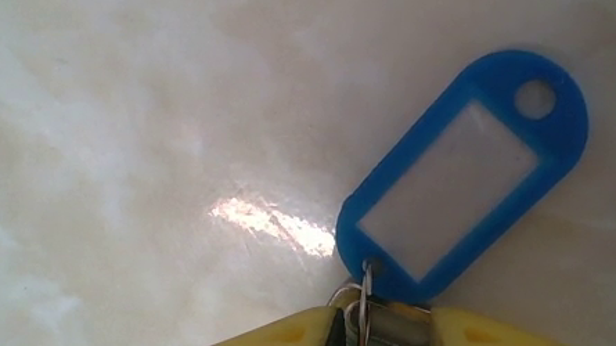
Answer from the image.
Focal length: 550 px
1. The keys @ <464, 179> are how far from the camera? Measure in centimetres. Tell me briefly.
Around 8.8 centimetres.
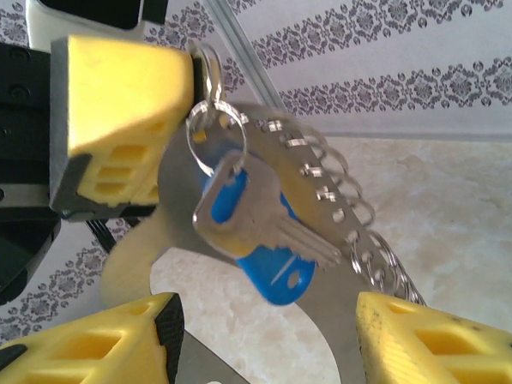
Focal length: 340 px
2. The keys @ <250, 222> are how far from the camera? Measure in centimetres. Tell me briefly.
Around 9.0 centimetres.
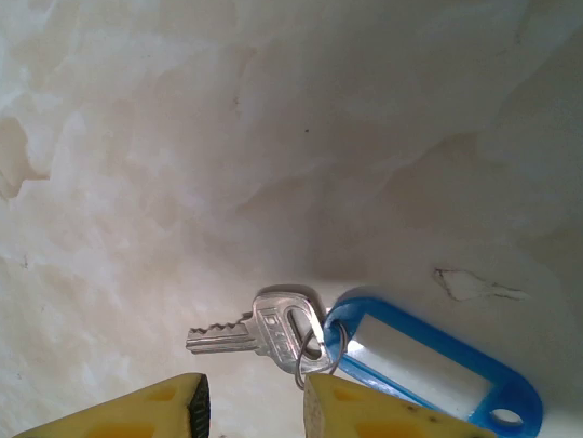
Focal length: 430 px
3. The keys @ <280, 331> are how far from the camera? Measure in centimetres. Tell me briefly.
Around 11.6 centimetres.
